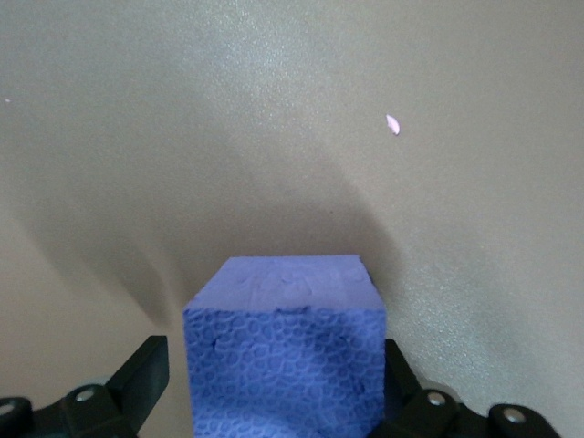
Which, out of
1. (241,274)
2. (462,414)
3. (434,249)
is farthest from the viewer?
(434,249)

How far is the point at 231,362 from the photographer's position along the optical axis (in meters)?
0.104

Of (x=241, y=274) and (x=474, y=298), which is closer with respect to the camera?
(x=241, y=274)

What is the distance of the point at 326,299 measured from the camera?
106 mm

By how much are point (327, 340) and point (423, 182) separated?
86mm

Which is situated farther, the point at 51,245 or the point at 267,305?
the point at 51,245

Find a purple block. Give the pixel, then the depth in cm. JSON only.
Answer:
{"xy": [285, 352], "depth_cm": 10.3}

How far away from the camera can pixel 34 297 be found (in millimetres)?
174

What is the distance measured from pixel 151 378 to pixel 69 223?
0.279ft

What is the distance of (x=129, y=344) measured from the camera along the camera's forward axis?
175 mm

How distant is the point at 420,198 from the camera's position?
15.3cm

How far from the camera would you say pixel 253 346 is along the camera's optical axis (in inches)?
4.06

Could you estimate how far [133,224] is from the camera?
16.4 cm

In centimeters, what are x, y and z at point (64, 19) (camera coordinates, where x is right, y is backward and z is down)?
(-10.0, -15.2, -8.8)

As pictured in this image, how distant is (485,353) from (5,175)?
23.9 centimetres

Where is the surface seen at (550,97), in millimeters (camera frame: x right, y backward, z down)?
(104, -143, -51)

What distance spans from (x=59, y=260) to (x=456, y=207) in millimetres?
187

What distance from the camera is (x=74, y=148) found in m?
0.160
